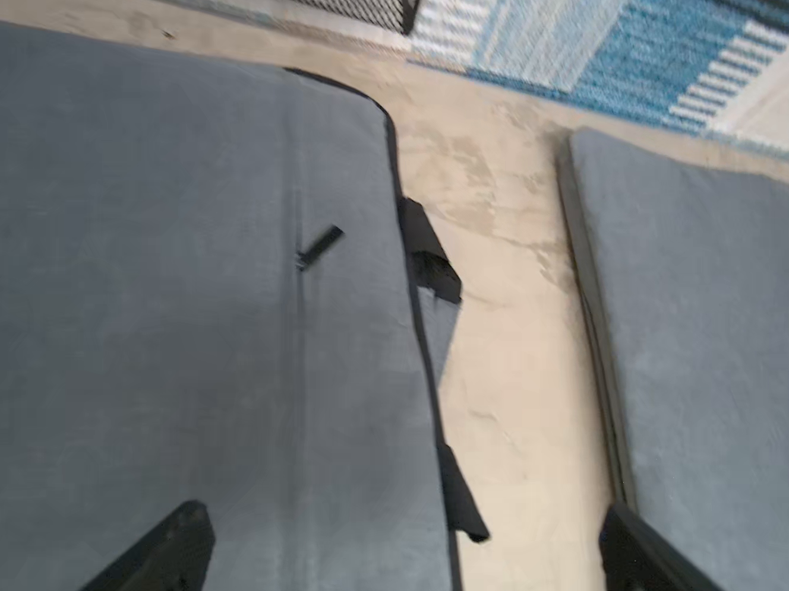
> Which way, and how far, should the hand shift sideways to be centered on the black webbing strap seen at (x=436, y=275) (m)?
right by 0.014 metres
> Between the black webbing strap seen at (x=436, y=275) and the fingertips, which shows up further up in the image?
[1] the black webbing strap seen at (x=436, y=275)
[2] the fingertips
[1]
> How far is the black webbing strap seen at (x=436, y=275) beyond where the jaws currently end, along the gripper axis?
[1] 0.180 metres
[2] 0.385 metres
[1]
